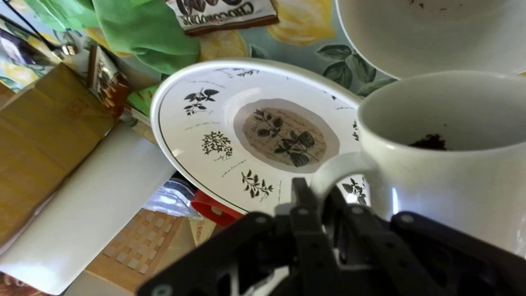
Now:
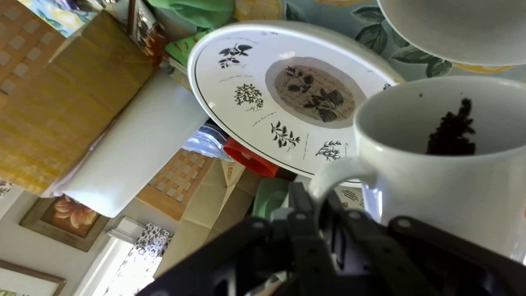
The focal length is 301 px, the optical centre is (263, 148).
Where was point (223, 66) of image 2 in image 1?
[189, 113]
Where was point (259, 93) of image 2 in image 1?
[227, 141]
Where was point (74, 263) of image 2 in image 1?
out of view
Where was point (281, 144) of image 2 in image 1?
[253, 195]
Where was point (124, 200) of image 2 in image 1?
[72, 273]
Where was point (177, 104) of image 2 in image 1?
[139, 158]
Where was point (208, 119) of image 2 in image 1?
[174, 173]
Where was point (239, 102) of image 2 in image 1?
[207, 152]
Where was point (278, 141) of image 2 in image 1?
[250, 191]
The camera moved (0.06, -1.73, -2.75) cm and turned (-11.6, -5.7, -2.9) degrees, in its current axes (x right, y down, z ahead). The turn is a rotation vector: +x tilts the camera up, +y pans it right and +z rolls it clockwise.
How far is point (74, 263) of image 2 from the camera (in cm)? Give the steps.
In image 1: out of view, so can't triangulate
Estimated depth: about 150.8 cm
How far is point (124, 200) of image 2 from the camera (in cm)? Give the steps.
In image 1: (72, 273)
Lens distortion: small
With the camera's turn undone = (72, 273) rotated by (11.6, 5.7, 2.9) degrees = (117, 194)
Shift in x = 117 - 124 = -7 px, too small to triangulate
Estimated depth: about 52.3 cm
